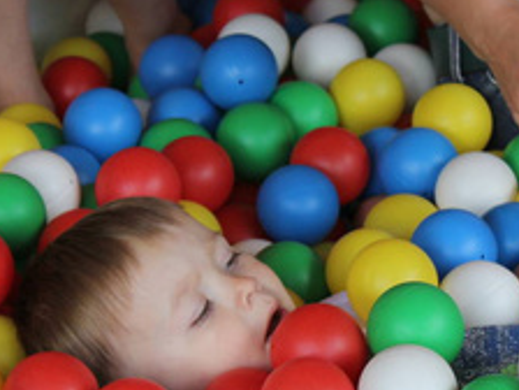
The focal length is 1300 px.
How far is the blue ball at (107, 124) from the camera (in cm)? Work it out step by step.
Endpoints: (63, 124), (143, 124)
Real span ≈ 11.1 cm
Span in the image = 143 - 63 = 80 px
Distance = focal length · real span / span in the image = 1300 · 11.1 / 80 = 180.4 cm
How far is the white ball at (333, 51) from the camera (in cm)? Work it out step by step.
Endpoints: (295, 74), (352, 30)
Real span ≈ 10.9 cm
Span in the image = √((352 - 295)² + (74 - 30)²) = 72 px
Distance = focal length · real span / span in the image = 1300 · 10.9 / 72 = 196.8 cm
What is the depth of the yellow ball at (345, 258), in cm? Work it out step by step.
Endpoints: (383, 230), (329, 290)
Real span ≈ 9.7 cm
Span in the image = √((383 - 329)² + (290 - 230)²) = 81 px
Distance = focal length · real span / span in the image = 1300 · 9.7 / 81 = 155.7 cm
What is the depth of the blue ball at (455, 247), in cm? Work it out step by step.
Endpoints: (415, 244), (487, 223)
Real span ≈ 8.7 cm
Span in the image = √((487 - 415)² + (244 - 223)²) = 75 px
Distance = focal length · real span / span in the image = 1300 · 8.7 / 75 = 150.8 cm
